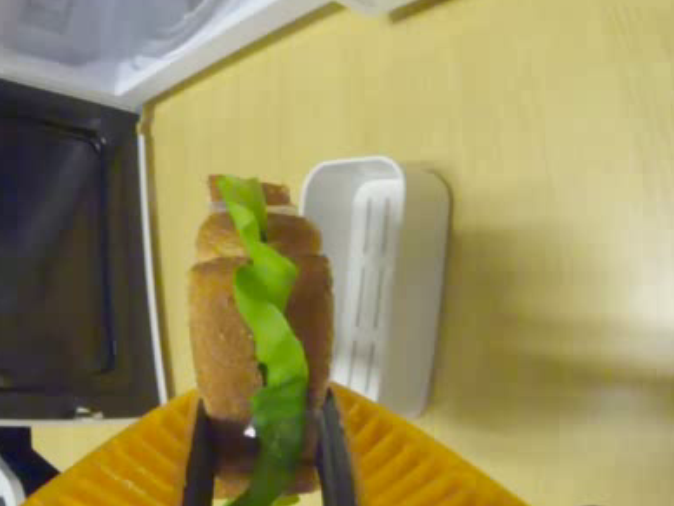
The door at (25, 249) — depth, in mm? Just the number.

434

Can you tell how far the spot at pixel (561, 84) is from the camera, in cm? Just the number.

25

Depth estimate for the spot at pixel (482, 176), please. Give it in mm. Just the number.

285

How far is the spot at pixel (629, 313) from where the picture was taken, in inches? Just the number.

9

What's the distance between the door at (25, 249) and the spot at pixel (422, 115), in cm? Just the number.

36

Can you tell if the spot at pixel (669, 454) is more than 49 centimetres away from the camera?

Nope.

